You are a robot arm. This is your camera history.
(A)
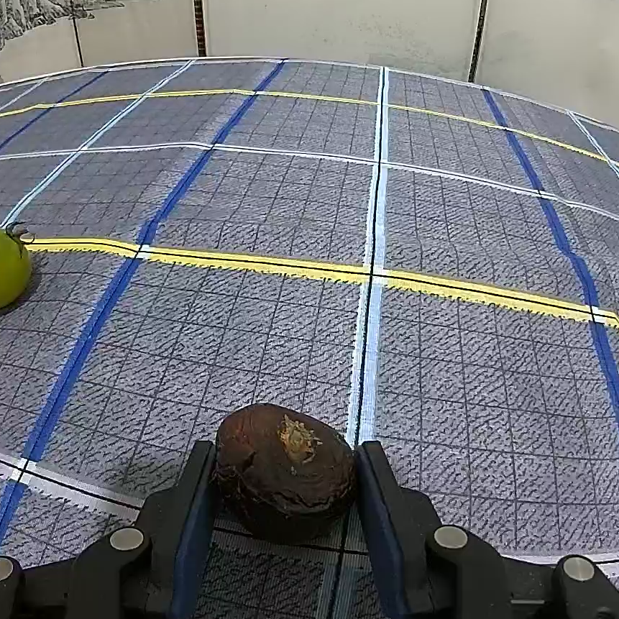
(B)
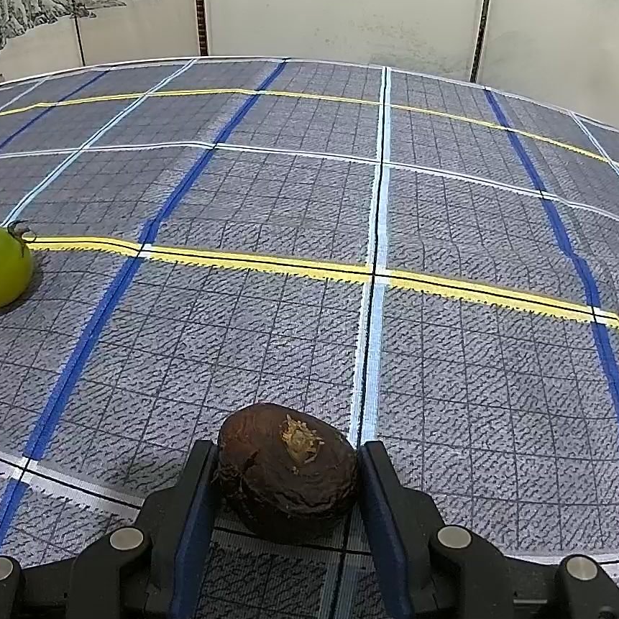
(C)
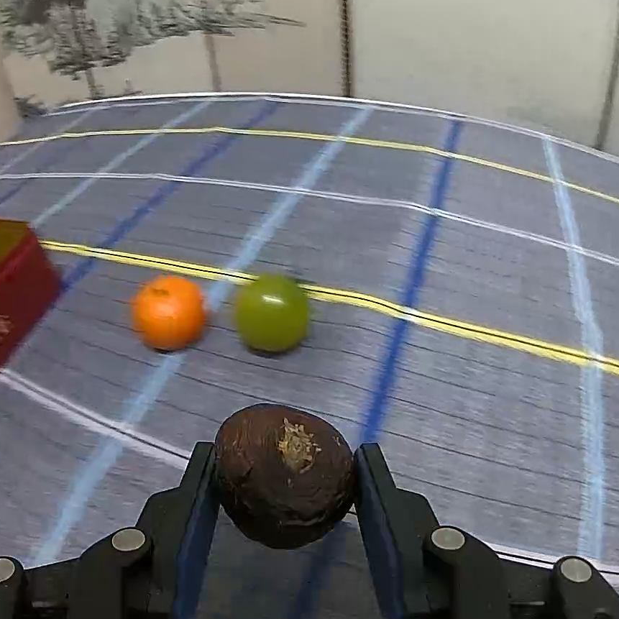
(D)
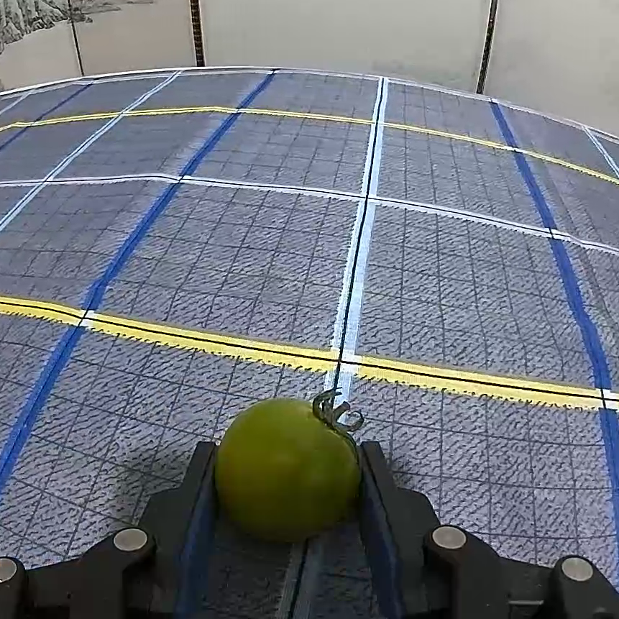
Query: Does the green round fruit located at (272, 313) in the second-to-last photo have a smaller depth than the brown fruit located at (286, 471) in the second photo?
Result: no
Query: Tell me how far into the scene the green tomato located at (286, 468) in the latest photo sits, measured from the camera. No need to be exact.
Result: 10 centimeters
